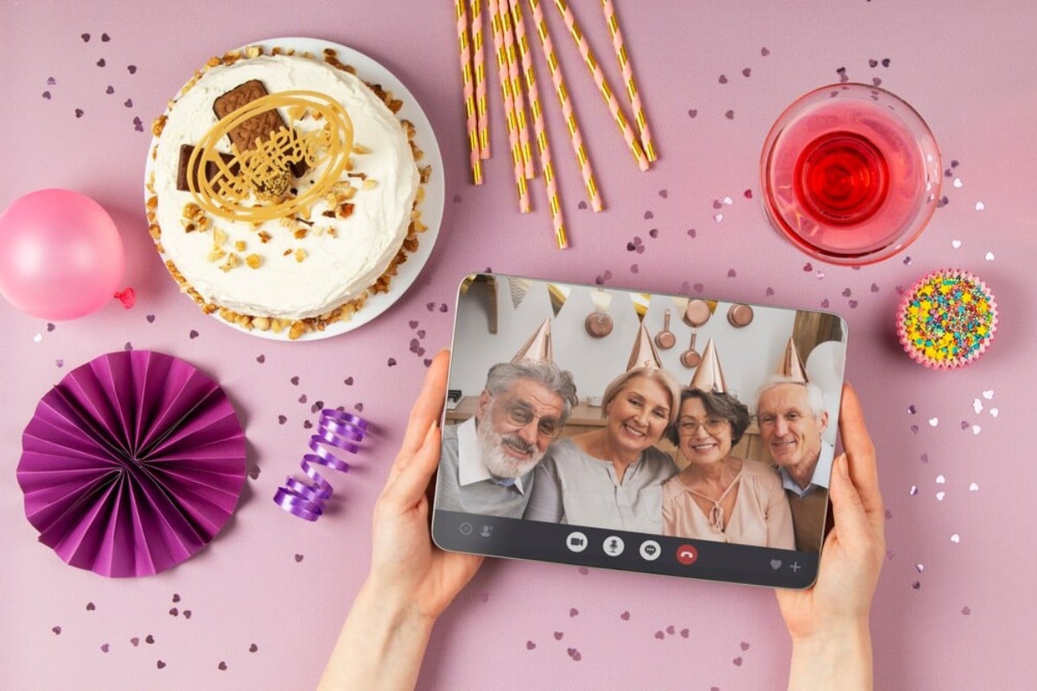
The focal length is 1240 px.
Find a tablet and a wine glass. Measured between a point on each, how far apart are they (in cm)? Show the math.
Tablet: pixel (639, 432), depth ≈ 78.9 cm
Wine glass: pixel (849, 174), depth ≈ 80.5 cm
Offset in the image plane ≈ 21.6 cm
Depth offset = 80.5 - 78.9 = 1.6 cm
Distance = sqrt(offset in the image plane^2 + depth offset^2) = sqrt(21.6^2 + 1.6^2) = 21.7 cm
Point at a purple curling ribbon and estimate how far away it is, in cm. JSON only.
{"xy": [326, 457], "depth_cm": 81.6}
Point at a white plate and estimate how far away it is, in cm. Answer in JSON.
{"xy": [427, 204], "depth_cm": 81.1}
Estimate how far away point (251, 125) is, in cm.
74.5
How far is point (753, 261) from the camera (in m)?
0.840
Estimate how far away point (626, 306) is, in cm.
79.2
